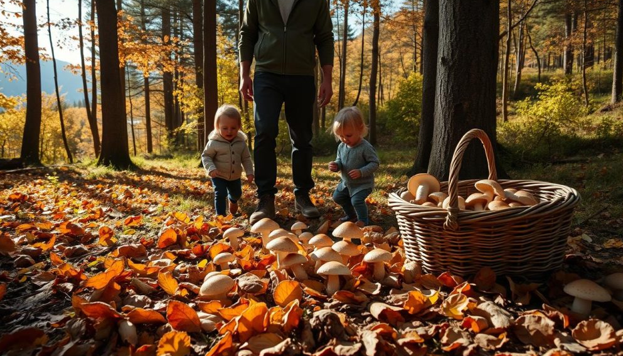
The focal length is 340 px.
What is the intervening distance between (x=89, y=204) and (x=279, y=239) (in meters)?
3.34

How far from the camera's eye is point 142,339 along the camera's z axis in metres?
1.45

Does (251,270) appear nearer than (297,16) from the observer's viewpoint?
Yes

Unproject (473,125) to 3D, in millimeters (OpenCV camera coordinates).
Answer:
(1622, -527, 3431)

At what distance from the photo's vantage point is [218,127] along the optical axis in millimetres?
3653

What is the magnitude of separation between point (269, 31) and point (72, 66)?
61.1 feet

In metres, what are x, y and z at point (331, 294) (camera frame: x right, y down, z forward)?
(0.11, 0.61, 1.81)

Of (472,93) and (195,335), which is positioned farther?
(472,93)

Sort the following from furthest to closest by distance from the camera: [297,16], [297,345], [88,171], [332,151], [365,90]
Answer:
[365,90], [332,151], [88,171], [297,16], [297,345]

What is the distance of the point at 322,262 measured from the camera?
6.55ft

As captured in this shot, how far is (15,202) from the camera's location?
4.41 meters

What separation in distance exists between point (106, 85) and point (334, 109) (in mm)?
23790

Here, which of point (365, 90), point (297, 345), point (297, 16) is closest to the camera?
point (297, 345)

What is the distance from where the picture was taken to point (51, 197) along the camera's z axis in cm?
492

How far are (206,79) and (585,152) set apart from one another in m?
8.61

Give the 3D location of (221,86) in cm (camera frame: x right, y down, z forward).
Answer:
(-422, -425, 1601)

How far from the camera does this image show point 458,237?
5.84 feet

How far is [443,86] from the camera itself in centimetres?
350

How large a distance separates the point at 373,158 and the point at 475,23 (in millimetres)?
1676

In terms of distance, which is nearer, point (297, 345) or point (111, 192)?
point (297, 345)

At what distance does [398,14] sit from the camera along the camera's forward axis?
59.4 ft

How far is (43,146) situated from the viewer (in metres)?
35.4

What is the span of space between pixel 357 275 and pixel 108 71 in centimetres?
901
